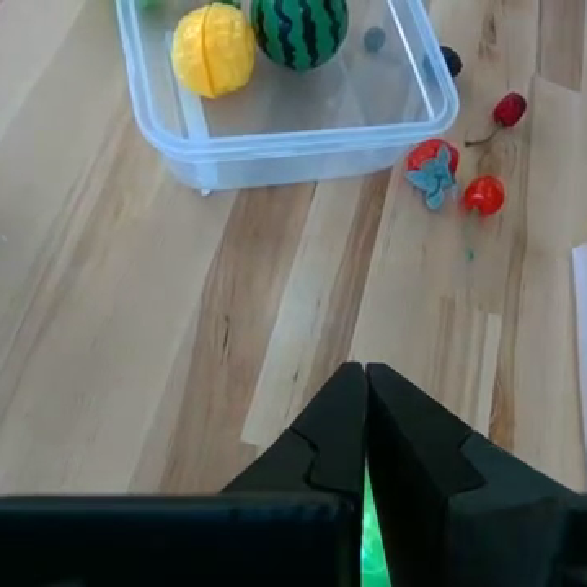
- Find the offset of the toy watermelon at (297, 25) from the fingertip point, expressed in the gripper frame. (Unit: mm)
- Approximately 27 millimetres to the left, 99 millimetres up and 235 millimetres forward.
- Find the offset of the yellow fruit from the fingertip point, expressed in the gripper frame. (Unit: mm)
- Approximately 76 millimetres to the left, 91 millimetres up and 240 millimetres forward.
